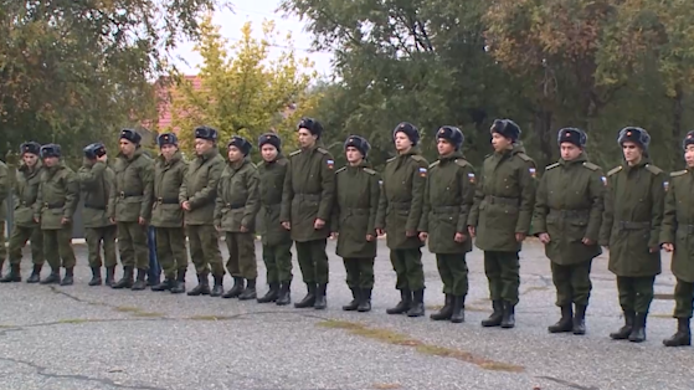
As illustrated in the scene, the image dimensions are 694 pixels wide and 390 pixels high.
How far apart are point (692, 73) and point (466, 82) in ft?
20.4

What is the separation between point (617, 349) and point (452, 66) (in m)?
18.9

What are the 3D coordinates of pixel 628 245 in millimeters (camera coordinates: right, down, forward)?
(2524, 450, 8472)

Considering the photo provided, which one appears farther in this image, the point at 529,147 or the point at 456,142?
the point at 529,147

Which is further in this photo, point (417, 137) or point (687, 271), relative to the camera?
point (417, 137)

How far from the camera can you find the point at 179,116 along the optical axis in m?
33.1

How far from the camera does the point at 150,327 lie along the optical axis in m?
9.16

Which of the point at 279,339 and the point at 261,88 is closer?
the point at 279,339

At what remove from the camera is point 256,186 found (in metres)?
11.2

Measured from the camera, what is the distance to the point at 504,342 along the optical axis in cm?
837

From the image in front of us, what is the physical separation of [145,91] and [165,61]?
2.65 ft

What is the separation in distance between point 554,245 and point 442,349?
1706 mm

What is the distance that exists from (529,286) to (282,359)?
659cm

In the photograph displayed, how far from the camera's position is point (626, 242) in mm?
8496

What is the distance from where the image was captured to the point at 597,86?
78.8 ft

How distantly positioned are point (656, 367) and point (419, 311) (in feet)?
10.5

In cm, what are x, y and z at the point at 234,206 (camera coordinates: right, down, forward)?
(-134, 14, 1134)

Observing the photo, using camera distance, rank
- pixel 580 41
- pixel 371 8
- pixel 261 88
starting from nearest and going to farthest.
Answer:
1. pixel 580 41
2. pixel 371 8
3. pixel 261 88

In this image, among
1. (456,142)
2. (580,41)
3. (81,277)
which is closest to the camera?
(456,142)

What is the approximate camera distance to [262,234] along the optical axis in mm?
11111

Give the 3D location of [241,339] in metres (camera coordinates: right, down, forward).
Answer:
(-0.93, 1.28, 8.43)

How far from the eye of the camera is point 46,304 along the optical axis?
10896 mm

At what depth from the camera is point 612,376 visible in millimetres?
6898
